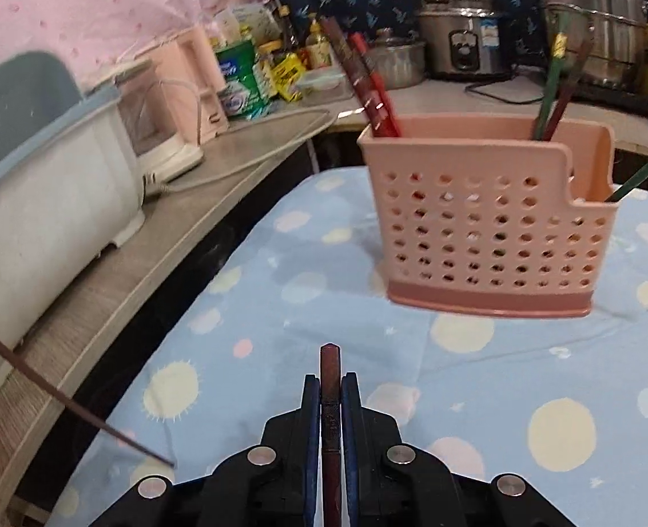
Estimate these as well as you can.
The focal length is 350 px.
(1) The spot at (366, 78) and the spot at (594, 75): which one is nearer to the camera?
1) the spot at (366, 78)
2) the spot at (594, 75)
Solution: 1
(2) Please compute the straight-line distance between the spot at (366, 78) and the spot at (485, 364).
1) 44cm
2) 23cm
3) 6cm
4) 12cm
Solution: 2
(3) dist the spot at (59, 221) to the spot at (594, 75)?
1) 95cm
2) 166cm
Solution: 1
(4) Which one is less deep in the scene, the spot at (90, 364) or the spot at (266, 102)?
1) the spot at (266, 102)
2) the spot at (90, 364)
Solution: 2
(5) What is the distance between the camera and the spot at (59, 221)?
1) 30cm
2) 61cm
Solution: 1
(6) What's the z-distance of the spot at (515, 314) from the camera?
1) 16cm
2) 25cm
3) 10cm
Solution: 2
